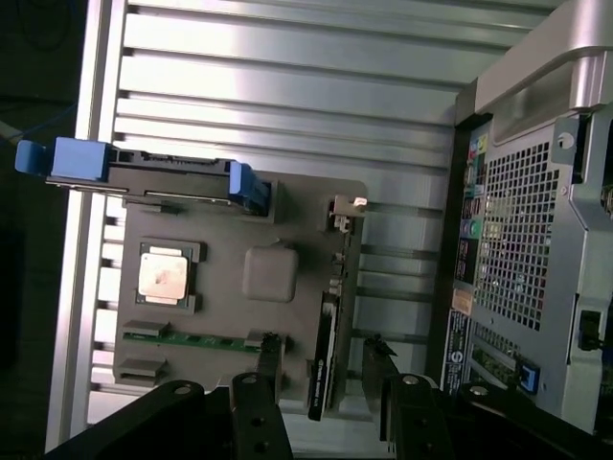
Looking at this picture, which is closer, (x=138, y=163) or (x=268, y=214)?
(x=138, y=163)

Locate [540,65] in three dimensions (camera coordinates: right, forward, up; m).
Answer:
(0.134, 0.213, 0.096)

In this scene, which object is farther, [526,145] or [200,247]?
[200,247]

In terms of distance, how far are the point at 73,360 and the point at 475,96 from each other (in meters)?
0.431

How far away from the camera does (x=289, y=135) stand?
353mm

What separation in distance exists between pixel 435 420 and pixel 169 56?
0.375 m

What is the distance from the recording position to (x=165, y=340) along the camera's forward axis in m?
0.325

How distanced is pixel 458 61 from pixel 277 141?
0.184 m

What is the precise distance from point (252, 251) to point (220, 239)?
0.481 ft

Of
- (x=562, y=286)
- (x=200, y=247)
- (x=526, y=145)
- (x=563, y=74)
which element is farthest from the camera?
(x=200, y=247)

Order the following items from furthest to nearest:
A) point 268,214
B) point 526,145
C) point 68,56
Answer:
point 68,56
point 268,214
point 526,145

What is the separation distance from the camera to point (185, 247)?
33.5 cm

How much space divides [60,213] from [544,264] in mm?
1320

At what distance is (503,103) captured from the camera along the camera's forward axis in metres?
0.270

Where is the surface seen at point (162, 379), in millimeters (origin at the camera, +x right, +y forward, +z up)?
(-133, 347, -135)

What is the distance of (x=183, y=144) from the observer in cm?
35.4

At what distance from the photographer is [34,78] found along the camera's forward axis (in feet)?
3.784

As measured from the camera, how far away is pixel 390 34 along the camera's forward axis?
35.0cm

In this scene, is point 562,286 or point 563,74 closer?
point 562,286

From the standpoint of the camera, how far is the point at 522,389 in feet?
0.714

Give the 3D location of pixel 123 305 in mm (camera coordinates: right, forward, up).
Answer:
(-169, 346, -65)

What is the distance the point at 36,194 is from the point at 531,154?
1.365 m

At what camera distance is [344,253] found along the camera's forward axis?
282 mm
